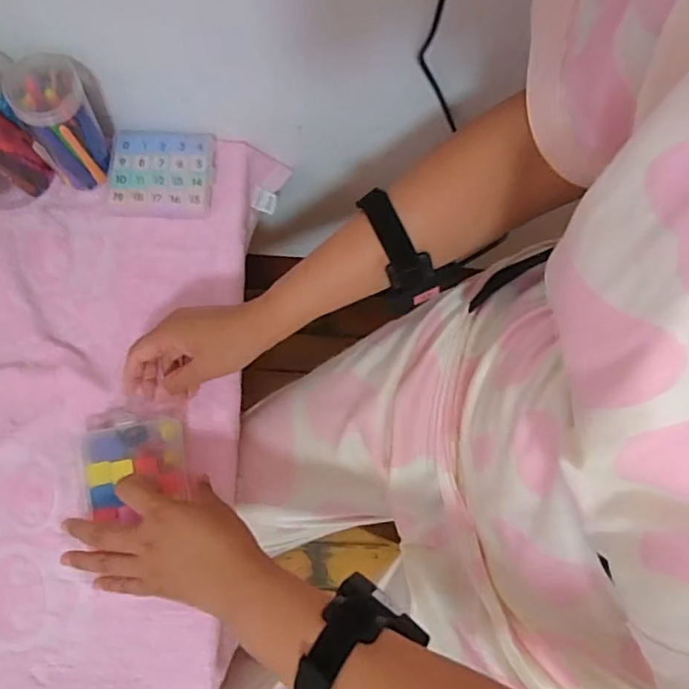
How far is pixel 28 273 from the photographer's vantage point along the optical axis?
1.886 feet

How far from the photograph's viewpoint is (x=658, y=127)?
9.59 inches

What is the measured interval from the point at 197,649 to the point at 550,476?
0.35 meters

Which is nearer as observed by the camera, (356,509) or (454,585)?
(454,585)

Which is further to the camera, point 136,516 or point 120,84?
point 120,84

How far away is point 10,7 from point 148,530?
467 mm

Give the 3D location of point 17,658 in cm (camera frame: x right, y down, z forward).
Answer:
(-29.4, 28.1, 49.1)

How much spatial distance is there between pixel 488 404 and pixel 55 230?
1.568ft

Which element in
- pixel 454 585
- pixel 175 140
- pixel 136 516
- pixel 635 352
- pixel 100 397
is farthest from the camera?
pixel 175 140

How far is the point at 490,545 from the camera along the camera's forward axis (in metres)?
0.44

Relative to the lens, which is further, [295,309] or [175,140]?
[175,140]

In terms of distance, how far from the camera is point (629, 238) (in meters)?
0.26

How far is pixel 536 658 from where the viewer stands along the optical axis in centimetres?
44.4

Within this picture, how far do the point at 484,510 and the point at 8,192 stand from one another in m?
0.57

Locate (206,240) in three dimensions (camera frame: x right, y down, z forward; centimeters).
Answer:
(-15.2, -11.4, 60.8)

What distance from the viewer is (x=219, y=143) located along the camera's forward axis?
2.050 ft

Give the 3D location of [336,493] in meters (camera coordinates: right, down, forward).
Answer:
(-0.010, 0.142, 0.552)

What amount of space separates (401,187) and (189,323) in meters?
0.20

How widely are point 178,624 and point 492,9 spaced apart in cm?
59.1

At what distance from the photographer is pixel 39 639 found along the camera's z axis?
0.50 meters

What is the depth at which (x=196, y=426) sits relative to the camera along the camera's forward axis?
0.55 m

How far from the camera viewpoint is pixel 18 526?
0.52m

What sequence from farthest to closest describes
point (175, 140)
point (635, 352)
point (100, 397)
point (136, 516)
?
point (175, 140)
point (100, 397)
point (136, 516)
point (635, 352)
